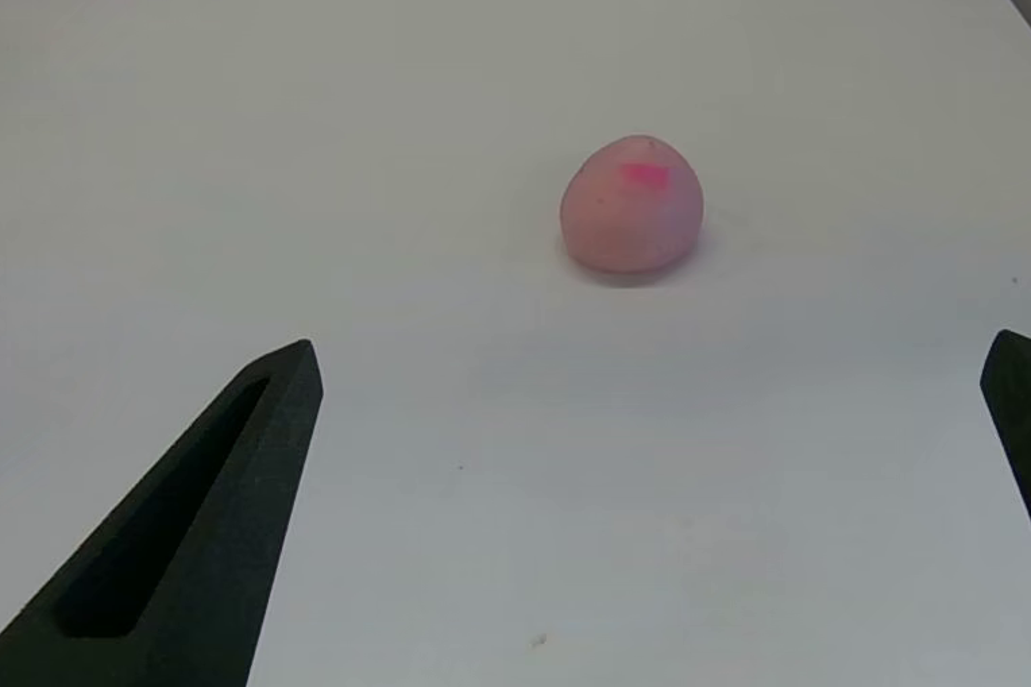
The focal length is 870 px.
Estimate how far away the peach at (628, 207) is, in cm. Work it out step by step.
Actual span ≈ 6.2 cm
Endpoints: (560, 207), (703, 207)
Span in pixels = 703 - 560 = 143 px
Depth = focal length × actual span / span in pixels = 870 × 6.2 / 143 = 37.7 cm
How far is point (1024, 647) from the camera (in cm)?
26.7
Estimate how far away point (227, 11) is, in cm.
58.5
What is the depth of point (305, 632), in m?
0.276
